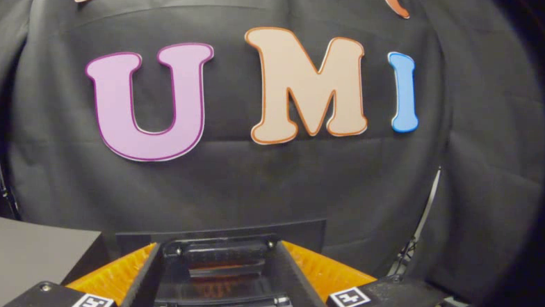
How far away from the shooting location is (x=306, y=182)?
556 mm

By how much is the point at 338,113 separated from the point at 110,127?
542 mm

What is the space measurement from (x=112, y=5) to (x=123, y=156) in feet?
1.52

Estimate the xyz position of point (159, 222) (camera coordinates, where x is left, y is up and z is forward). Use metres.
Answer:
(0.270, -0.198, 0.486)

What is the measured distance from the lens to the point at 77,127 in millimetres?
396

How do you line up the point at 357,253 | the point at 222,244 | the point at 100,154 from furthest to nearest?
1. the point at 357,253
2. the point at 100,154
3. the point at 222,244

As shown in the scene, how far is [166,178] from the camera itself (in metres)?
0.47

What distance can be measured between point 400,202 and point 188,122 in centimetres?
70.3

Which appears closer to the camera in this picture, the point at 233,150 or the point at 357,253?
the point at 233,150

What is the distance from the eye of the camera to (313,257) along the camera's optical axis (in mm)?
124

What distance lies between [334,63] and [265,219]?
1.546 feet

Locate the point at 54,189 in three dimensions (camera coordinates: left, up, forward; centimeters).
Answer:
(56.9, -11.2, 39.1)

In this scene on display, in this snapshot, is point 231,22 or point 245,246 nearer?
point 245,246

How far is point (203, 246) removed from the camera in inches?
12.37

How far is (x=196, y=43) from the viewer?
0.43 m

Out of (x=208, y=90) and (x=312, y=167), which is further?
(x=312, y=167)

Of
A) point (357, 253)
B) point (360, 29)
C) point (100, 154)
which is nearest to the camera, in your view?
point (100, 154)

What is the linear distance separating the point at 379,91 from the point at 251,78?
35.9cm

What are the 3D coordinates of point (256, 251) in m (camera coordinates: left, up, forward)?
(0.019, -0.176, 0.328)

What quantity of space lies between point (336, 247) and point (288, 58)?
0.60m

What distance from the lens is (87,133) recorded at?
1.338ft

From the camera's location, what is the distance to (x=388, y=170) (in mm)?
624

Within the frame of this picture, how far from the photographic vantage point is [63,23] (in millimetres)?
313
